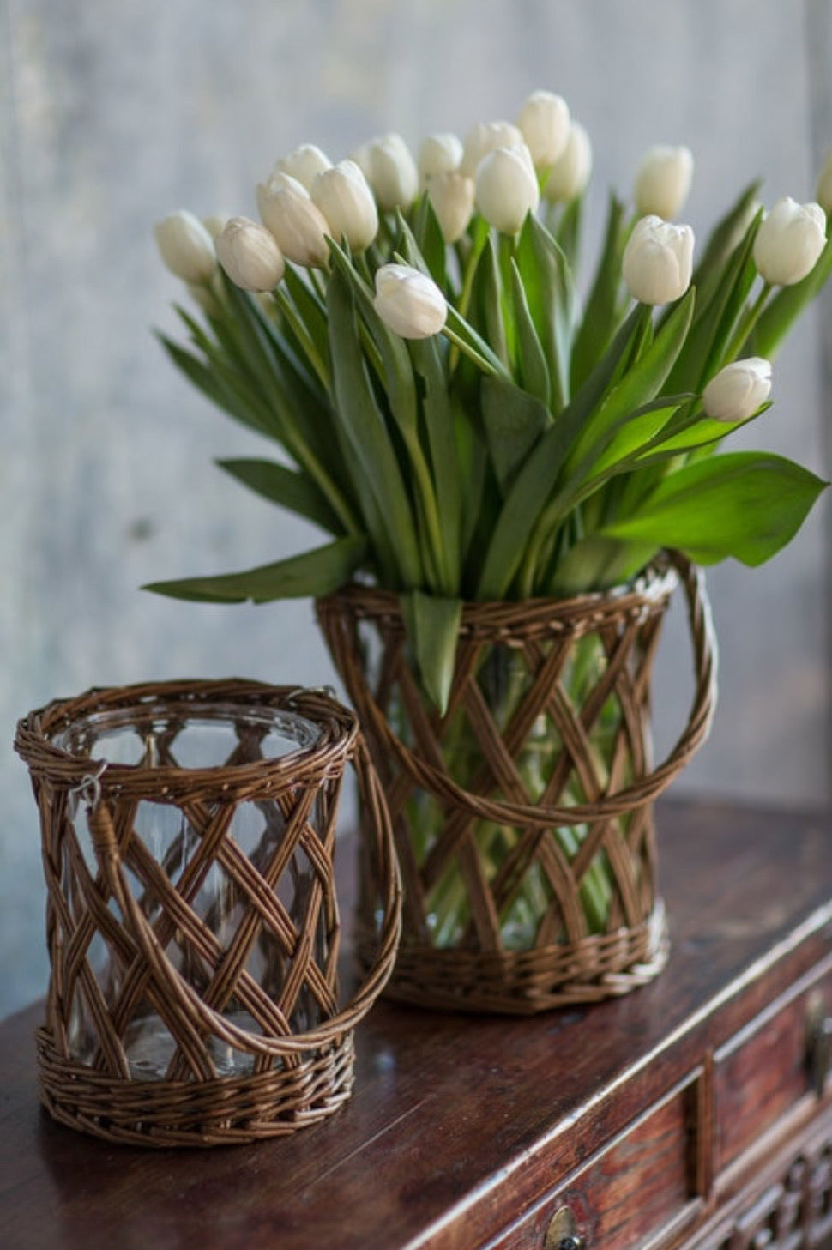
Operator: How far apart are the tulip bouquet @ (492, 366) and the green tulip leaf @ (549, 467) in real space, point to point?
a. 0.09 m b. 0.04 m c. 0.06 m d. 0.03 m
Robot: c
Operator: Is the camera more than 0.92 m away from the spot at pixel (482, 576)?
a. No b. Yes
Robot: b
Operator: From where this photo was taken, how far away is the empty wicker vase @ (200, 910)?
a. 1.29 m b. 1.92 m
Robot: a
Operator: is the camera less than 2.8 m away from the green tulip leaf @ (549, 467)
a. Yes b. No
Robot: a
